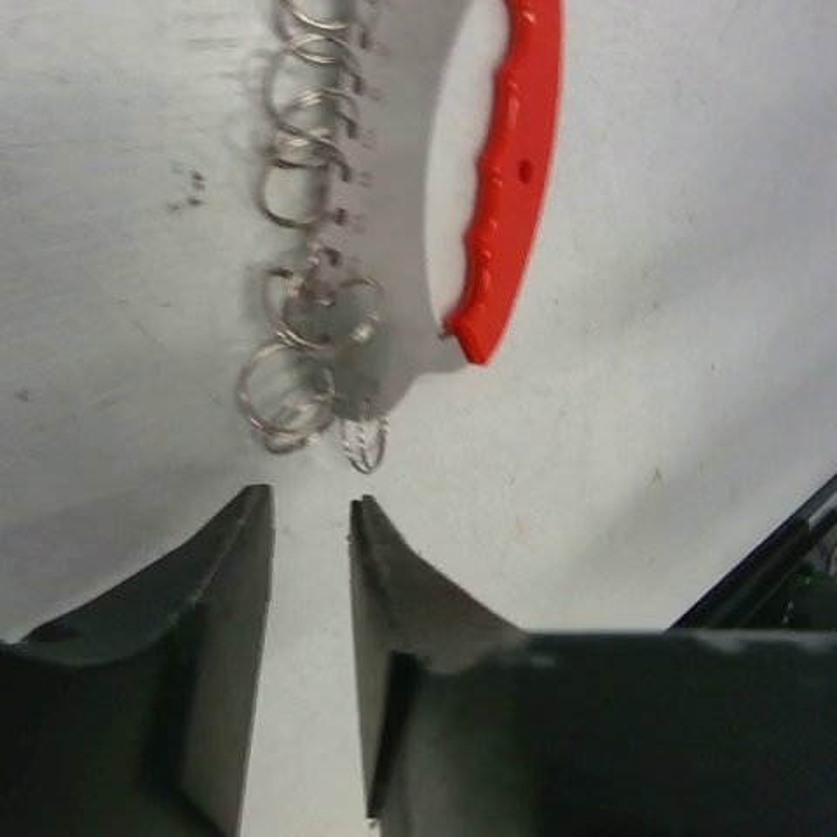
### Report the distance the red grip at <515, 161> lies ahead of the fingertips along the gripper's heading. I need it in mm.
108

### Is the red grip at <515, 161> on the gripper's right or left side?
right

